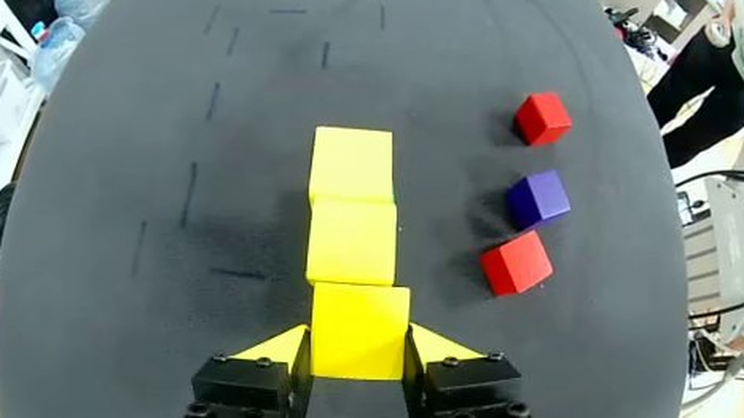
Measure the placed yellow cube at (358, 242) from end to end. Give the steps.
Physical size ≈ 2.9 cm
Edges: (310, 239), (396, 245)
Apparent size = √((396 - 310)² + (245 - 239)²) = 86 px
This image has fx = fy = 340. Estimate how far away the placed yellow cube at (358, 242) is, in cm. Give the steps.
Depth = focal length · physical size / apparent size = 340 · 2.9 / 86 = 11.5 cm
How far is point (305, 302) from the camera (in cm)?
19.4
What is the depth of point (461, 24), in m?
0.283
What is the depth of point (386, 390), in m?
0.179
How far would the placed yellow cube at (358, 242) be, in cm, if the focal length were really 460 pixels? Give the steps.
Depth = focal length · physical size / apparent size = 460 · 2.9 / 86 = 15.5 cm
